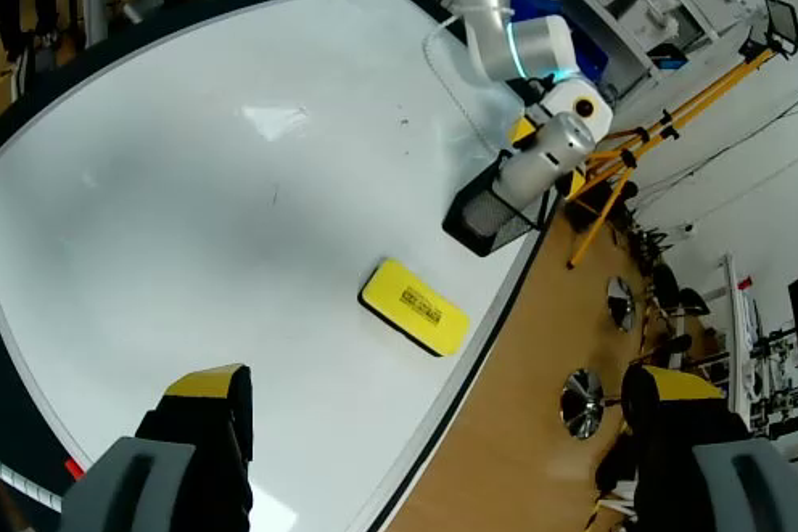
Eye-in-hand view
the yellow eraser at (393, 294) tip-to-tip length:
0.112 metres.
